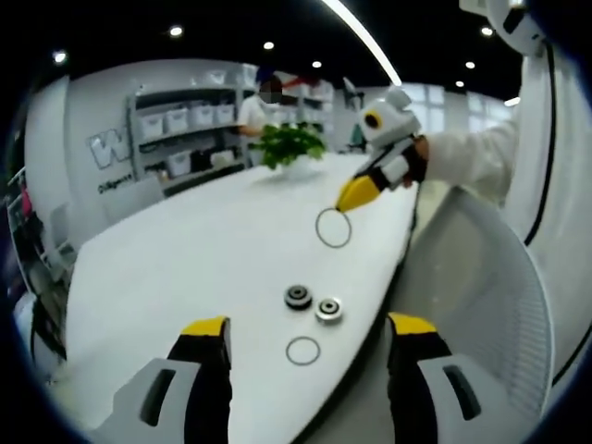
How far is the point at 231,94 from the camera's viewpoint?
2181 mm

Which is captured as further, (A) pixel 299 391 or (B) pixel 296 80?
(B) pixel 296 80

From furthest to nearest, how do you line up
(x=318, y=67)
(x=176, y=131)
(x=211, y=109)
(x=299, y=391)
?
(x=318, y=67) → (x=211, y=109) → (x=176, y=131) → (x=299, y=391)

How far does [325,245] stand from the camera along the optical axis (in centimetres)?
44.4

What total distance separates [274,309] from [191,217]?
54.4cm

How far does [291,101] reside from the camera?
318.9 cm

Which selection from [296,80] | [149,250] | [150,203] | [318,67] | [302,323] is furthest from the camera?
[318,67]

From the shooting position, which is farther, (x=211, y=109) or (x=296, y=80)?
(x=296, y=80)

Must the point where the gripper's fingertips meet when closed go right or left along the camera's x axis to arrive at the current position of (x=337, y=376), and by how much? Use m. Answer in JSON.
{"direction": "right", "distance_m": 0.037}

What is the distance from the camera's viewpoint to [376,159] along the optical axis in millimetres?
249

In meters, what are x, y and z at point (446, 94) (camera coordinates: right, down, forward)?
(3.525, -3.272, 3.037)

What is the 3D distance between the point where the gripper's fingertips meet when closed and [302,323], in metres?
0.168

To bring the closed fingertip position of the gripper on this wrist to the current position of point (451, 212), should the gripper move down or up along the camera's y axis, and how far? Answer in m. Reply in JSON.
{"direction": "up", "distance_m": 0.084}

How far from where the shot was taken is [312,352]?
21.8 centimetres

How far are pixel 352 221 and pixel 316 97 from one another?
13.503 feet

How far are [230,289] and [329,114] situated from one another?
4.717 metres

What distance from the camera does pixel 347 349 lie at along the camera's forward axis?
21.8 centimetres

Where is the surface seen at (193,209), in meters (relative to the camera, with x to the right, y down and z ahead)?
(-0.463, -0.076, 0.740)

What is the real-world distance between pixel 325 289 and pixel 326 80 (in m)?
5.011

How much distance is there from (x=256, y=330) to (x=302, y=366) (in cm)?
8.8

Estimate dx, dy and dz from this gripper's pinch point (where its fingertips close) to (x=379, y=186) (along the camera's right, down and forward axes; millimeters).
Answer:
(82, -105, 91)

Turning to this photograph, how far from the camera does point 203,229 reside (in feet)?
1.823

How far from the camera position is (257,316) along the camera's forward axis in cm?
27.5

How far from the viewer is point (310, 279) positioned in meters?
0.346

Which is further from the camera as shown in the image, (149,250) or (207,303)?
(149,250)

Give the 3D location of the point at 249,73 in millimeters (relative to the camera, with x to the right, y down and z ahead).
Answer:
(-782, -2227, 2129)

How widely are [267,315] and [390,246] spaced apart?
30.4 centimetres
